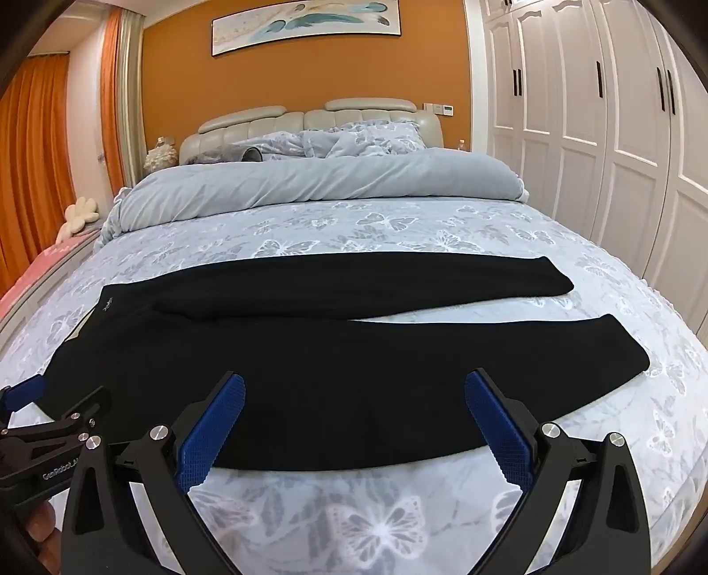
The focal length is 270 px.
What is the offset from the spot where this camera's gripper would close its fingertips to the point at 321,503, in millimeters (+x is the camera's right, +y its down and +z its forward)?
(-27, 115, 30)

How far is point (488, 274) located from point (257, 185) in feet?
2.586

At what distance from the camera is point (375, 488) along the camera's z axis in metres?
0.169

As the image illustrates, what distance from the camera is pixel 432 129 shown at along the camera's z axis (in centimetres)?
155.0

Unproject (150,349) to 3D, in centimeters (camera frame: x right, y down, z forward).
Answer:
(-26.4, 6.7, 27.6)

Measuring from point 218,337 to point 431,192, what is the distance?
79.7cm

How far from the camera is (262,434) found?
0.665ft

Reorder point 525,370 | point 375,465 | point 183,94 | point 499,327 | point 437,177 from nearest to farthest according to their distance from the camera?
1. point 375,465
2. point 525,370
3. point 499,327
4. point 437,177
5. point 183,94

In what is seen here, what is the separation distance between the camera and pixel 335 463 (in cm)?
18.4

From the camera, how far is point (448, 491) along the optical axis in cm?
16.0

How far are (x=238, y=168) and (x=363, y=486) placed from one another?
109.0cm

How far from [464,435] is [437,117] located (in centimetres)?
223.9

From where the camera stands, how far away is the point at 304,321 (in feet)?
1.069

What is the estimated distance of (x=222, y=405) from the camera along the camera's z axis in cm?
8.9

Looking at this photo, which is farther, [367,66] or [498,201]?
[367,66]

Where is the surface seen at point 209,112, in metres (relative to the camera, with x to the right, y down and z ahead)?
(-1.103, -1.400, 1.507)

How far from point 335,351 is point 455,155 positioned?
34.09 inches

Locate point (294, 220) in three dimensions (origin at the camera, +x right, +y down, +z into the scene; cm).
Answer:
(-16.5, -20.6, 70.2)

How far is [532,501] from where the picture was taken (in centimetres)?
3.9

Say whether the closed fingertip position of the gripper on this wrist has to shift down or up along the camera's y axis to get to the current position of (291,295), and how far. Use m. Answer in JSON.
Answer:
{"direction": "up", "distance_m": 0.040}

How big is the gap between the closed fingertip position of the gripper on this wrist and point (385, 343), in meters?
0.165

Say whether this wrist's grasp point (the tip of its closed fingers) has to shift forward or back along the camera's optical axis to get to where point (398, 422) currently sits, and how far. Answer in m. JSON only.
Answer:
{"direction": "forward", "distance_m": 0.082}

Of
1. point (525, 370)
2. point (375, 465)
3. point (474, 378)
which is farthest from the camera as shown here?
point (525, 370)

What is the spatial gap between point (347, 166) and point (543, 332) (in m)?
0.784

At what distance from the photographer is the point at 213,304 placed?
33.1 cm

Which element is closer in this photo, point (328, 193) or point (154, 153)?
point (328, 193)
